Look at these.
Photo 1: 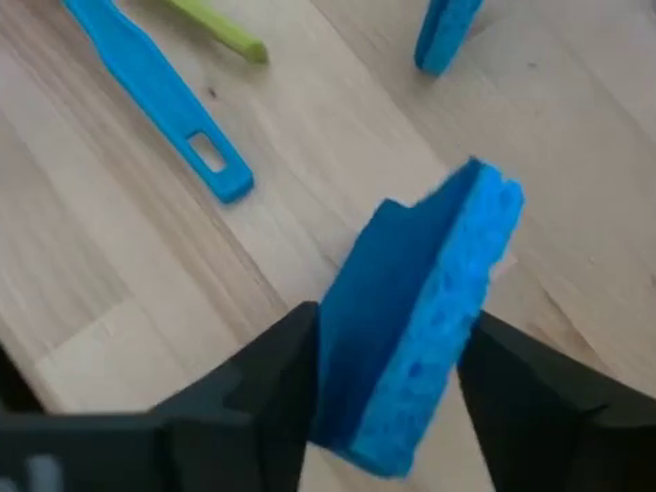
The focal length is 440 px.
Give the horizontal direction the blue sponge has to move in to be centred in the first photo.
left
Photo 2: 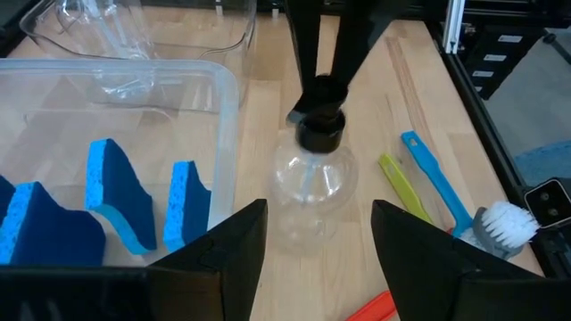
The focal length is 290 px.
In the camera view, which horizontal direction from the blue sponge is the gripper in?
right
